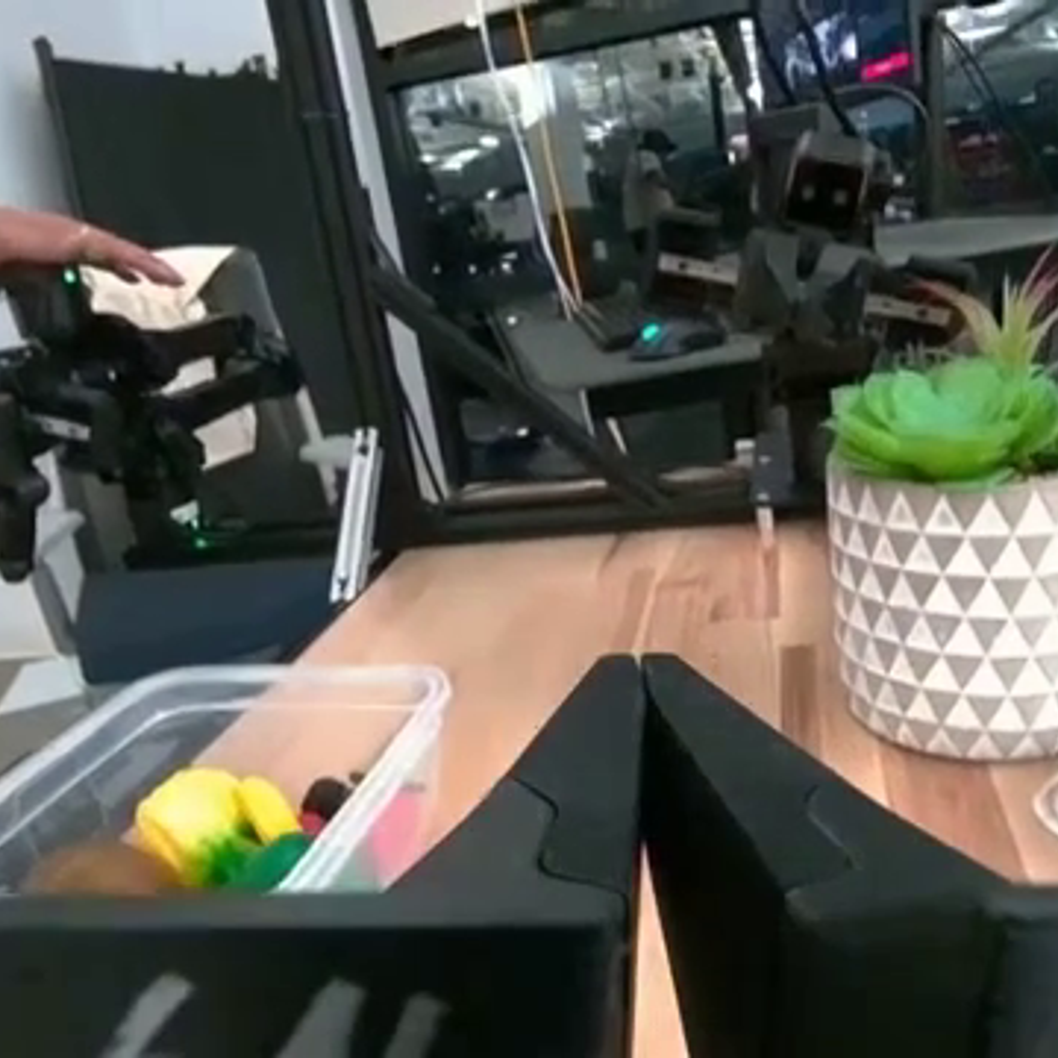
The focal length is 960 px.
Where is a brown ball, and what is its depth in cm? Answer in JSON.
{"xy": [98, 868], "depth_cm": 36.6}
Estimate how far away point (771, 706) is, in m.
0.490
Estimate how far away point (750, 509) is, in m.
0.758
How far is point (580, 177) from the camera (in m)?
3.454
